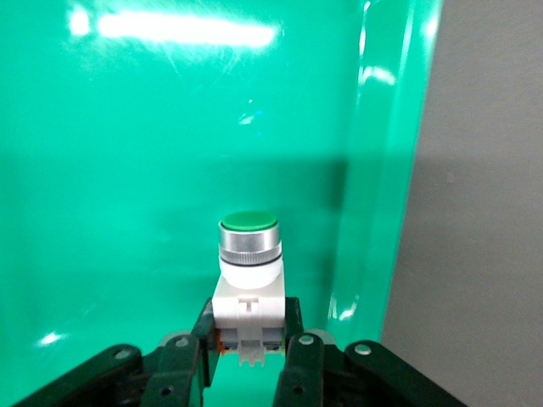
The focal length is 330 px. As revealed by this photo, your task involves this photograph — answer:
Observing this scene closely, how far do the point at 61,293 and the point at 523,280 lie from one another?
303 millimetres

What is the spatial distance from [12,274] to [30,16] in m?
0.150

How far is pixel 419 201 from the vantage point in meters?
0.198

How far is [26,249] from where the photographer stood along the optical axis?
200mm

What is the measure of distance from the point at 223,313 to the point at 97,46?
0.486 feet

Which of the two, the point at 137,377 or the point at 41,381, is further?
the point at 41,381

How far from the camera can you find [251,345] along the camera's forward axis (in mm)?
141

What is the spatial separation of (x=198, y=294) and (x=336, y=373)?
0.127m

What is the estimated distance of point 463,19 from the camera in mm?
168

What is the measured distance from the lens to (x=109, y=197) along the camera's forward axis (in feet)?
0.630

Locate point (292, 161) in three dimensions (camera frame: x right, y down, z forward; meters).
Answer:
(0.010, -0.026, 0.188)

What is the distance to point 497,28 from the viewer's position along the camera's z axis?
0.170 meters

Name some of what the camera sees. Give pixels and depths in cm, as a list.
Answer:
- green-capped button (248, 253): 13.7 cm
- green tray (126, 169): 18.7 cm

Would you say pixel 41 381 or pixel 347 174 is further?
pixel 41 381

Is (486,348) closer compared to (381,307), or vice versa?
(381,307)

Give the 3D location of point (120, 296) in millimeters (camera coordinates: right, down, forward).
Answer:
(-100, 58, 213)

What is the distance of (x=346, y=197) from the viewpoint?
192 millimetres

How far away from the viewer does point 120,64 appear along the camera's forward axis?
170mm
